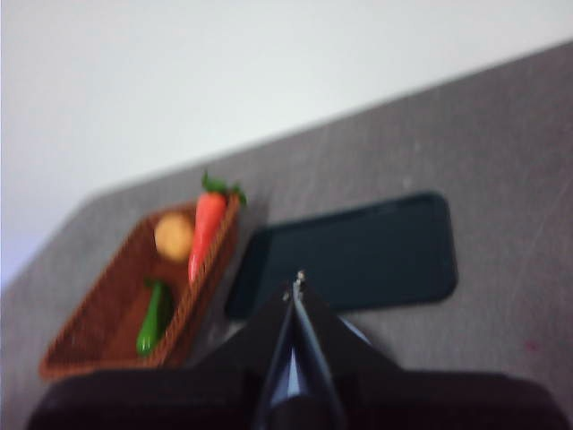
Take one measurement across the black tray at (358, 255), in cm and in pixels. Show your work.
True size: about 27.1 cm
Edges: (237, 271), (453, 244)
Size in pixels = sqrt((453 - 237)^2 + (271 - 244)^2) = 218 px
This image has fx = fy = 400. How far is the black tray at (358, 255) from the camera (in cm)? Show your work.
Depth = focal length * true size / size in pixels = 400 * 27.1 / 218 = 49.7 cm
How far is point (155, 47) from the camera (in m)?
0.747
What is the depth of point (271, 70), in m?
0.735
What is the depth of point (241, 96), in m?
0.780
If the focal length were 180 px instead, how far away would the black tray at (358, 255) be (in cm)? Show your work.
Depth = focal length * true size / size in pixels = 180 * 27.1 / 218 = 22.4 cm
